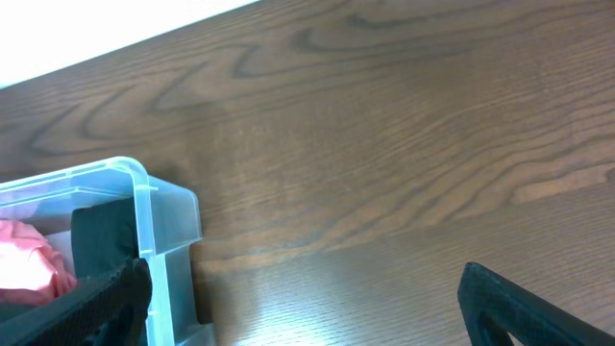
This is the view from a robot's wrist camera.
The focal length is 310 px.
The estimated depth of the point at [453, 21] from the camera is 15 inches.
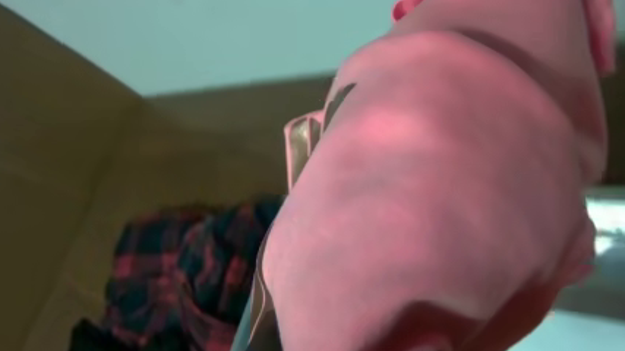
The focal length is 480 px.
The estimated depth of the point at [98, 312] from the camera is 27 inches.
